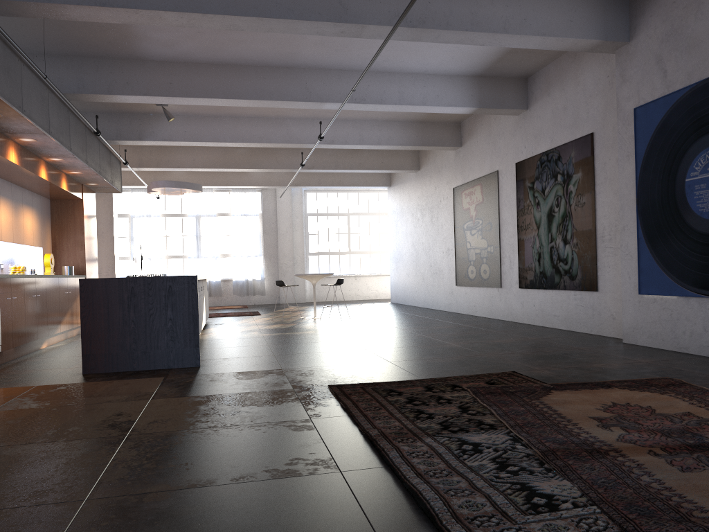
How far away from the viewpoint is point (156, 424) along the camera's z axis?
3.94 metres

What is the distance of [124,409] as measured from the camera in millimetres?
4435

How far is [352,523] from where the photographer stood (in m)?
2.28

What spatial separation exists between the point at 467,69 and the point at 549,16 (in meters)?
2.63

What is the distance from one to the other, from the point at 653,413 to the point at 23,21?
304 inches

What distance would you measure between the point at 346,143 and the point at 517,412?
9.15 meters

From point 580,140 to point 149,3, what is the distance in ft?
18.5

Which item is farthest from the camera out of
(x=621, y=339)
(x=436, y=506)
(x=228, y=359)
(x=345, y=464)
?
(x=621, y=339)

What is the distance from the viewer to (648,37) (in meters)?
6.71

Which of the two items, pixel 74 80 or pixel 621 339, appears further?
pixel 74 80

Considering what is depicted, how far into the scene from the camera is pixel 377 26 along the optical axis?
6.34m

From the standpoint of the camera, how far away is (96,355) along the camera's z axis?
6.20 metres

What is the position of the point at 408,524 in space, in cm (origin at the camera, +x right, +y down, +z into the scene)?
(10, 90, 226)

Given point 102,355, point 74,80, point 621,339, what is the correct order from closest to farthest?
point 102,355, point 621,339, point 74,80

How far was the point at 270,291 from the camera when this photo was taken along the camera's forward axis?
20.2m

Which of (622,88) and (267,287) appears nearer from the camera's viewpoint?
(622,88)

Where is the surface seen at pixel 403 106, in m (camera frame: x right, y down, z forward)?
(0.35, -2.66, 9.42)

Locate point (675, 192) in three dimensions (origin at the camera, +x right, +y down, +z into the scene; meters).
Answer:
(3.06, -0.90, 6.37)

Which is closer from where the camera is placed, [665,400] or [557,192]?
[665,400]

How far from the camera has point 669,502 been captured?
2.31 meters

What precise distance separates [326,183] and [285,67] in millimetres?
8872

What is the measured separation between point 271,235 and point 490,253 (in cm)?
1041

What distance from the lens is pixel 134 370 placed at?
6278 mm
